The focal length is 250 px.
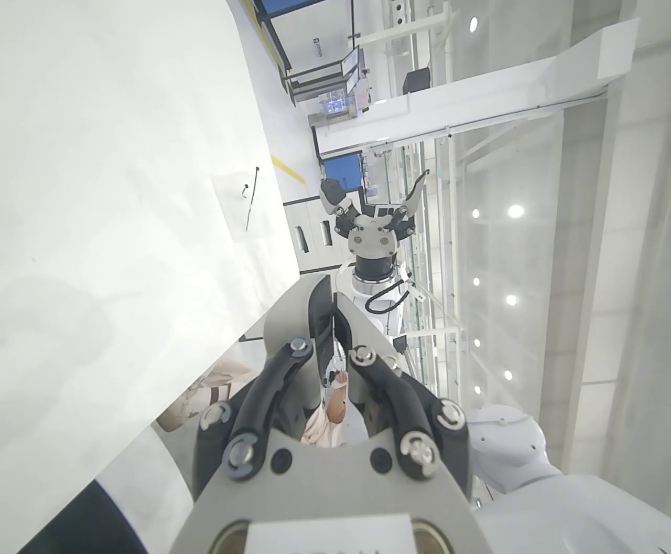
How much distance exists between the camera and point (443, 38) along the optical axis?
11.417 ft

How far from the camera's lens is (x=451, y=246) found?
4807 mm

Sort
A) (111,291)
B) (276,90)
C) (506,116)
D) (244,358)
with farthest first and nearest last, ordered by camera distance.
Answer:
(506,116) > (276,90) > (244,358) > (111,291)

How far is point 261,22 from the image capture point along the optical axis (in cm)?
216.7

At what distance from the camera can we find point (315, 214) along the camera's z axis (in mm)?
1182

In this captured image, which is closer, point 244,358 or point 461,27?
point 244,358

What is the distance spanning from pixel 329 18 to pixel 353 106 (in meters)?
1.489

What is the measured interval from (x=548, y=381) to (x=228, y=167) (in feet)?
14.891

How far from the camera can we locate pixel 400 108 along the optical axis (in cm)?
353.9

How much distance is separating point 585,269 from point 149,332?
3.886m

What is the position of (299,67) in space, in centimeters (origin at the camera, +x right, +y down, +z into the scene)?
(-40.4, -277.9, 289.2)

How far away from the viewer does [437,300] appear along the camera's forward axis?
5086 mm

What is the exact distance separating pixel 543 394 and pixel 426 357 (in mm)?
2207

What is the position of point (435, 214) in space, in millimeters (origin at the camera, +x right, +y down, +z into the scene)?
(2176, -1652, 4946)

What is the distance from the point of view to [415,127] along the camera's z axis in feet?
11.564

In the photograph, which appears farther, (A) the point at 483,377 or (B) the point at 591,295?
(A) the point at 483,377

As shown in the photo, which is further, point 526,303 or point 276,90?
point 526,303

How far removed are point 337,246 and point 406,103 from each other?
3.584 meters

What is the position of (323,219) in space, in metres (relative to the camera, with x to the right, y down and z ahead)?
(-0.042, -0.370, 1.187)

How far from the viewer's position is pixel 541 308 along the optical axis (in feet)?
10.420

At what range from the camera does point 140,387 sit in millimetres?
185

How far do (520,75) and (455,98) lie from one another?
2.353 ft

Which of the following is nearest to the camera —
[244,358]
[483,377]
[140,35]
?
[140,35]
